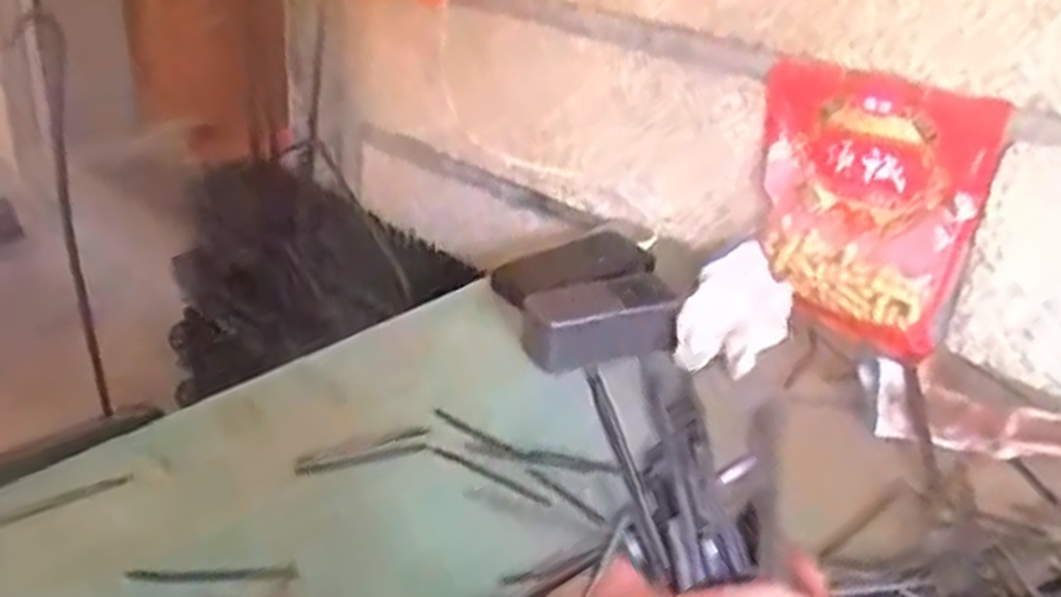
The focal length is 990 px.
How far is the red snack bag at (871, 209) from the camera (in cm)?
90.0
